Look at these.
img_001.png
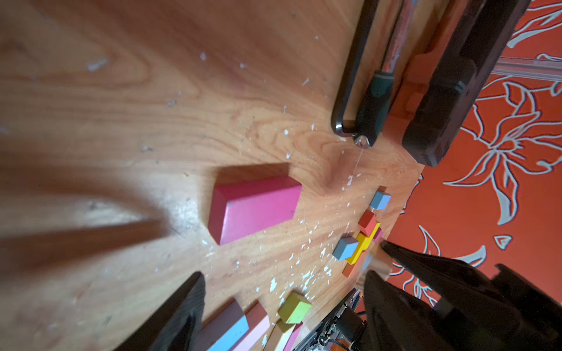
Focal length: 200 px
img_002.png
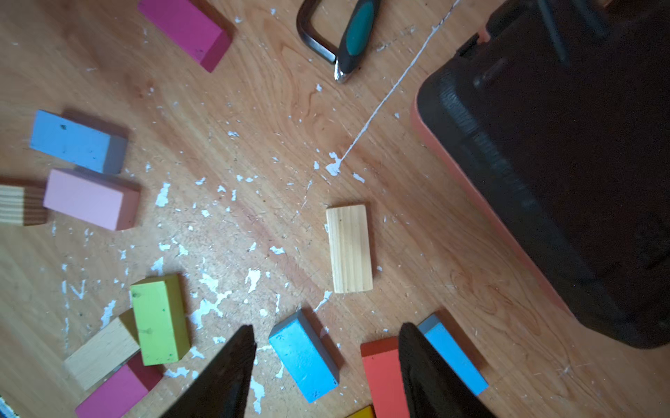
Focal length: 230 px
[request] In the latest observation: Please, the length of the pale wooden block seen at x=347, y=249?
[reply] 6.1cm
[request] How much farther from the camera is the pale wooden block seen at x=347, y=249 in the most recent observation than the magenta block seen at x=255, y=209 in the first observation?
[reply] 6.2cm
